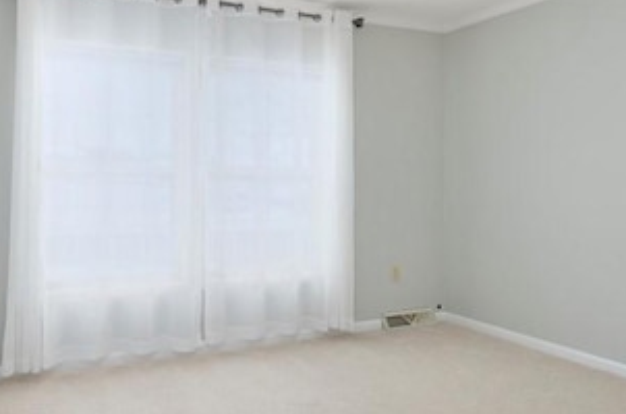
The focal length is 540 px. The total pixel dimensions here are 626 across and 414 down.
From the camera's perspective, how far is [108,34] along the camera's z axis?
3.10 meters

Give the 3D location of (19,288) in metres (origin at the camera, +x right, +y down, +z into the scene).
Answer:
(-1.65, 0.46, 2.81)

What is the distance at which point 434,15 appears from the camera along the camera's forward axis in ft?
14.4

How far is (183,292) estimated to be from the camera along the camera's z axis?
3.45 m

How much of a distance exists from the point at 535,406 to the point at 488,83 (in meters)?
2.35

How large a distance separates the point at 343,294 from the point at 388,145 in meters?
1.23

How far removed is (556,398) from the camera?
317 cm

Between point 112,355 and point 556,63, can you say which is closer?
point 112,355

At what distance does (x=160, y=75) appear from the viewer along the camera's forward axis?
3.28 m

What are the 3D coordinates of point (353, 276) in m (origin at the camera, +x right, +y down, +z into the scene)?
(0.25, 0.51, 4.19)

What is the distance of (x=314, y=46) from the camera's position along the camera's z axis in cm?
393

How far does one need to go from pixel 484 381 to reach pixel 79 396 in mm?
2240

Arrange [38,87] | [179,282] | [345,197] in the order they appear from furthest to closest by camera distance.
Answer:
[345,197], [179,282], [38,87]

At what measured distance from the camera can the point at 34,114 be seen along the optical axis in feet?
9.22

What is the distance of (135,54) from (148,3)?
1.11 feet

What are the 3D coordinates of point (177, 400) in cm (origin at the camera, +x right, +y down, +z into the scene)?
(-72, 100, 277)

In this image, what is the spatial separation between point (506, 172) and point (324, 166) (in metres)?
1.32

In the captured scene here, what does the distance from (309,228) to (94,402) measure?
190 cm

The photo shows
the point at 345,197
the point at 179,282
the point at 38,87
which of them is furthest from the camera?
the point at 345,197

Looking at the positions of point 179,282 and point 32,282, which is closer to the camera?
point 32,282

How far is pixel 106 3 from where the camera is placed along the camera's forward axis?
3078 mm

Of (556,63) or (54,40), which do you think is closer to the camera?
(54,40)

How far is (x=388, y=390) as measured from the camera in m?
3.13
